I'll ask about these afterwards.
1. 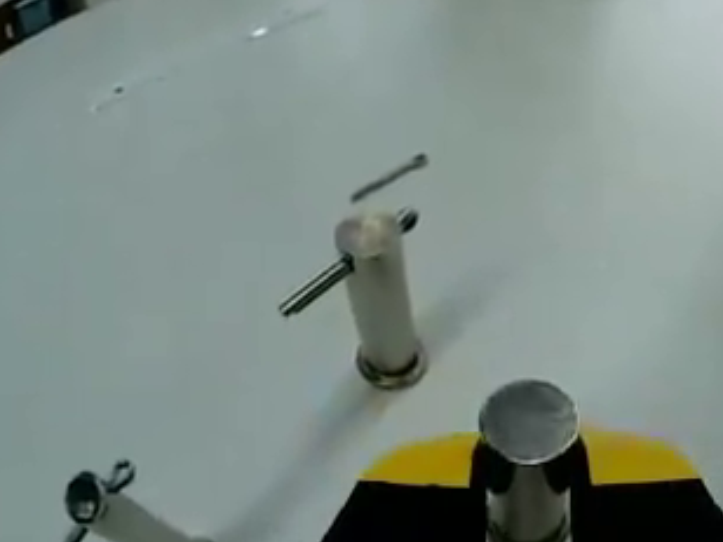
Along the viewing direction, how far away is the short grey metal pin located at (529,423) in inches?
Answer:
3.8
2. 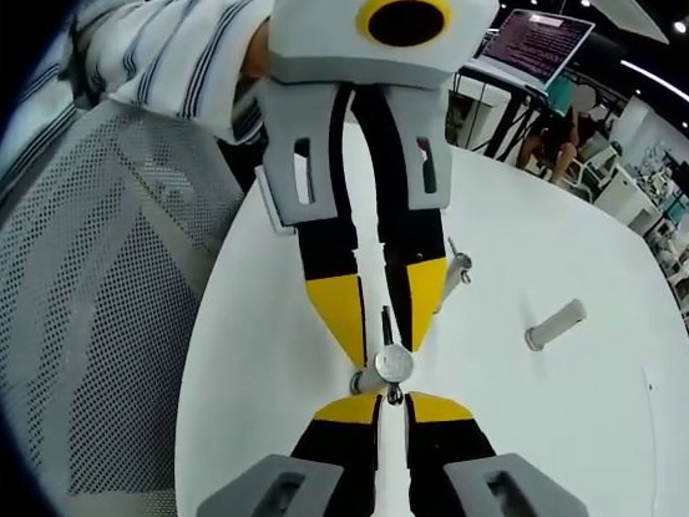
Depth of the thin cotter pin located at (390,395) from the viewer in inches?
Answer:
4.3
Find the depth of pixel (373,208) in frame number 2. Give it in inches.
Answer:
11.0
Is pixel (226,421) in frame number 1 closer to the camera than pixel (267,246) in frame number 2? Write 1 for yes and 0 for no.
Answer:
1
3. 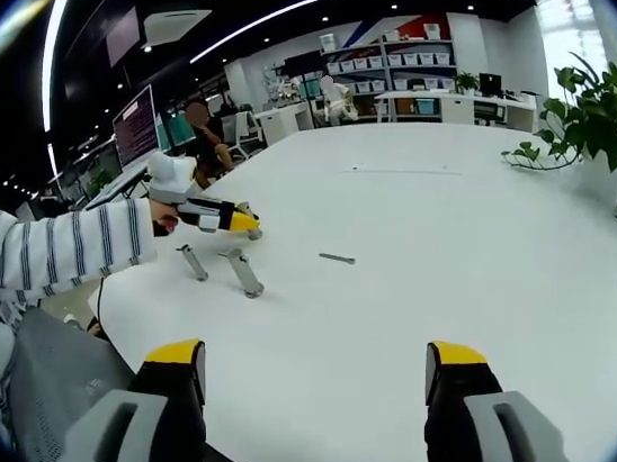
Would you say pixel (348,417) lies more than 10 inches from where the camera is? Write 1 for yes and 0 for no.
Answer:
0
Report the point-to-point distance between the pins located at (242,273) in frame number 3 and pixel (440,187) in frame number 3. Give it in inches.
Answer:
15.1
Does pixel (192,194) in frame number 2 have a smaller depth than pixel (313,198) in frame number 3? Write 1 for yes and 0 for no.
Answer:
1
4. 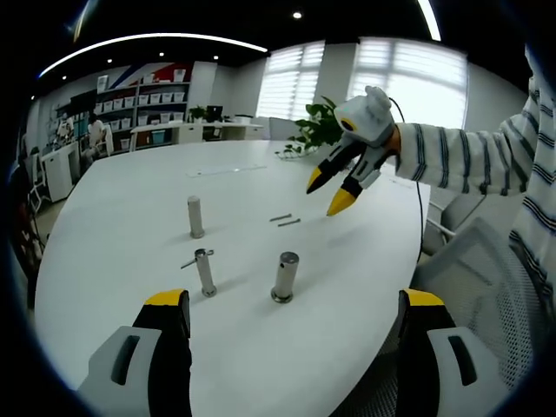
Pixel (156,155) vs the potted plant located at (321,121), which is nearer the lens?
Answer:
pixel (156,155)
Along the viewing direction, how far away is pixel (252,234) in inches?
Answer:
11.9
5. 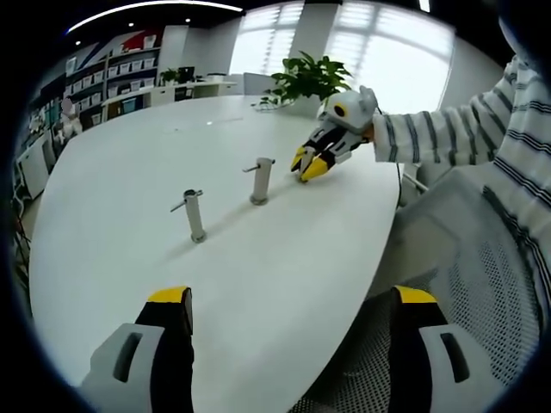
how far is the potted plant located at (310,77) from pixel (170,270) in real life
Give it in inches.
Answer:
37.5
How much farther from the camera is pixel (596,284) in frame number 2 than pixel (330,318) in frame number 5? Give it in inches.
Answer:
4.3
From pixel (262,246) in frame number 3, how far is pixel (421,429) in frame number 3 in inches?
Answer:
12.9
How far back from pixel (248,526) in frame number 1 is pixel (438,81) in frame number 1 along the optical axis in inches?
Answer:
8.1
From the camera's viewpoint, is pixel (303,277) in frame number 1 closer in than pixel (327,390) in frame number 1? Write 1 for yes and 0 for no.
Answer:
0
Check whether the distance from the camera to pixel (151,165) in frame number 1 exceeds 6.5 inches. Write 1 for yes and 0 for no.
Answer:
1
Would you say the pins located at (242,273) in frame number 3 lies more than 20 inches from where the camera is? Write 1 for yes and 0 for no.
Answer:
0
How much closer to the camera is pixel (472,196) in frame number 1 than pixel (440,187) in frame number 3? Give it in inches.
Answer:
6.1
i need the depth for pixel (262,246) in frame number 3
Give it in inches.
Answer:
14.8
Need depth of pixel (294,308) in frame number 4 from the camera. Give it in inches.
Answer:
7.6
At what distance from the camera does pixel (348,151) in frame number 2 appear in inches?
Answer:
14.0
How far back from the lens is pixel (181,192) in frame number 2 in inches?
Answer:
8.0
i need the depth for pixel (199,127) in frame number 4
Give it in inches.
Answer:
93.3
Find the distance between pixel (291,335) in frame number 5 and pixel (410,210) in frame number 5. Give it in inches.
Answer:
12.4
